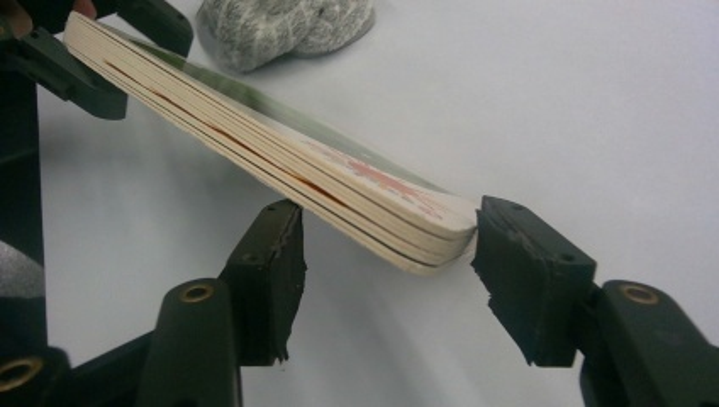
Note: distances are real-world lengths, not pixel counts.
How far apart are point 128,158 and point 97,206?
0.041 meters

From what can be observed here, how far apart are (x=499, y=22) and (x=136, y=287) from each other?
0.319 metres

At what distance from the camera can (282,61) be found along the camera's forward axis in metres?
0.304

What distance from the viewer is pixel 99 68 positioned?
124 millimetres

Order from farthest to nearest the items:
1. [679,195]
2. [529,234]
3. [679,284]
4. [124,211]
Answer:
[124,211] → [679,195] → [679,284] → [529,234]

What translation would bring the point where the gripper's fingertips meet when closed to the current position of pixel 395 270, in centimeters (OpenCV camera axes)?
(1.0, 2.8, 7.5)

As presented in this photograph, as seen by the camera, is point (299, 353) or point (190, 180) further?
point (190, 180)

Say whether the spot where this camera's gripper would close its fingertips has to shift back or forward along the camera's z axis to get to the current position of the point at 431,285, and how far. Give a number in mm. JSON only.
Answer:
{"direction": "forward", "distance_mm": 69}

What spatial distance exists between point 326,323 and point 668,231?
17.6 centimetres

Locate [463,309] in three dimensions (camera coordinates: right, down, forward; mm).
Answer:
(49, 50, 173)

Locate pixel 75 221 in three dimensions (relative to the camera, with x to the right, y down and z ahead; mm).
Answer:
(-179, 12, 231)

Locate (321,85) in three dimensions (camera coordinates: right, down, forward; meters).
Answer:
(-0.028, -0.089, 0.280)

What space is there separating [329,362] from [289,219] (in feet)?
0.338

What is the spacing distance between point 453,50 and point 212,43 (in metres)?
0.208

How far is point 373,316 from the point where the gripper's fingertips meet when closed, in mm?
79

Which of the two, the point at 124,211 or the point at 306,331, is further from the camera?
the point at 124,211

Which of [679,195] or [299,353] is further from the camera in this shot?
[679,195]

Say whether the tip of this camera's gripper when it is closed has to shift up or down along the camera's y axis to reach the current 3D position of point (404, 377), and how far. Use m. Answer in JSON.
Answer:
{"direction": "down", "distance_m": 0.069}

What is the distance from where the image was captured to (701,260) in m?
0.173

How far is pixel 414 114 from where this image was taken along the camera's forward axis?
0.249 m

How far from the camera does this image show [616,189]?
0.199 meters

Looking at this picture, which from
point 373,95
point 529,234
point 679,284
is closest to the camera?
point 529,234

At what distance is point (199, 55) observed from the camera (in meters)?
0.323

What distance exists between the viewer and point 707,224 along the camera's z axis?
0.182 m

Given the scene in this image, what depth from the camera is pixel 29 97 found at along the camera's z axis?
0.317 meters

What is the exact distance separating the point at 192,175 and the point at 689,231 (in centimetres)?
28.2

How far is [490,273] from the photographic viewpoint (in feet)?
0.301
